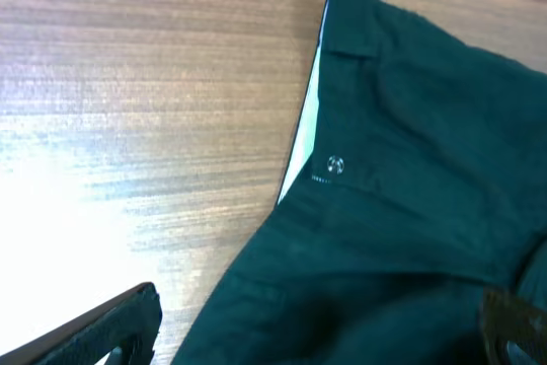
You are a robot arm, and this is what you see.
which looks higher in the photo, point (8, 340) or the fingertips The fingertips are higher in the photo.
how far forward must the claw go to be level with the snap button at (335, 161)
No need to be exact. 19 cm.
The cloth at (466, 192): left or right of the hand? I'm going with right.
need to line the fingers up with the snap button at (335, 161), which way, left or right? right
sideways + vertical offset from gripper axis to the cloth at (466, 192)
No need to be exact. It's 14 cm right and 7 cm down.
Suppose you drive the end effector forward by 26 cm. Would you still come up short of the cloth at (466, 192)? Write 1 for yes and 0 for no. 0
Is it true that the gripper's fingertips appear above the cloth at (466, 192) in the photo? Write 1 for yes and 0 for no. 0.
